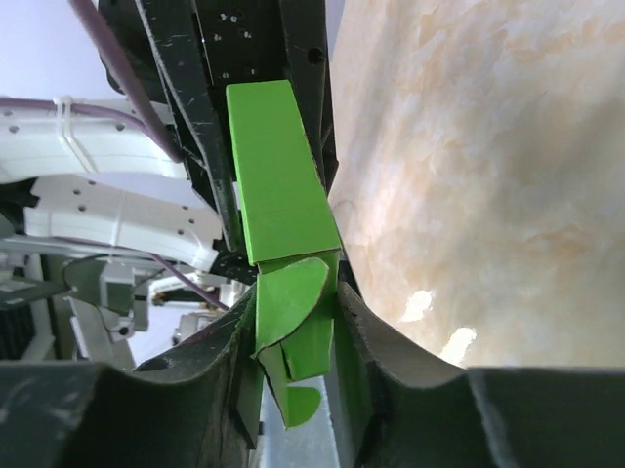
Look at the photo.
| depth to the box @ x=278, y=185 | 12 centimetres |
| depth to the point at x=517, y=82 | 21 centimetres |
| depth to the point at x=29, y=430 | 3 centimetres |
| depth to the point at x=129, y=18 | 23 centimetres |
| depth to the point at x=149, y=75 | 26 centimetres |
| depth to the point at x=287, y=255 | 11 centimetres |
